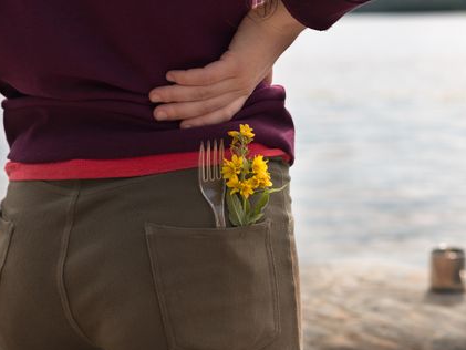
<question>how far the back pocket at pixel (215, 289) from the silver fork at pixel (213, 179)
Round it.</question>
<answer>approx. 11 cm</answer>
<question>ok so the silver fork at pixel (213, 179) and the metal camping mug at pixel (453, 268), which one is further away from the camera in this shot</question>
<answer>the metal camping mug</answer>
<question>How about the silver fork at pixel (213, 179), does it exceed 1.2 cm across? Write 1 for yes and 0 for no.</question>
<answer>1</answer>
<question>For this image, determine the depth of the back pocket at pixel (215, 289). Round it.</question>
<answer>approx. 177 cm</answer>
